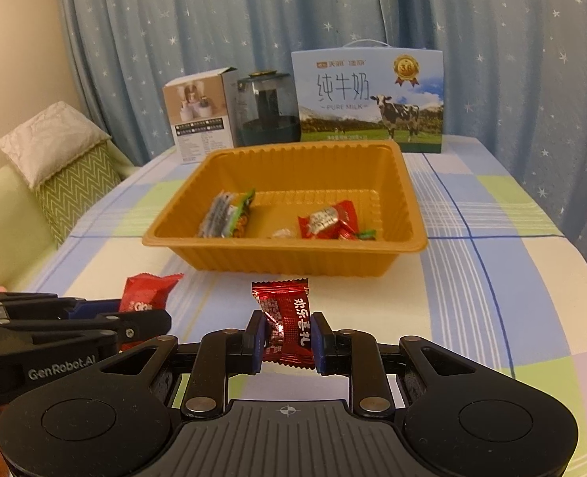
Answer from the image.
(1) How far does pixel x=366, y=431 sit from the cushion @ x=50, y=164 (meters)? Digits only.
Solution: 1.305
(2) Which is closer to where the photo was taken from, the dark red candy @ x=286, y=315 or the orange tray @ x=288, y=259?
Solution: dark red candy
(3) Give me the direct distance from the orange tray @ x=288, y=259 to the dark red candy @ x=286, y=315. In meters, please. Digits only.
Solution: 0.133
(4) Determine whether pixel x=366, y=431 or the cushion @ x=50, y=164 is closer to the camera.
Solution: pixel x=366, y=431
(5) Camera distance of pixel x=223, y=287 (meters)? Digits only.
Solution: 0.303
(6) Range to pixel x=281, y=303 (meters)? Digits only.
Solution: 0.150
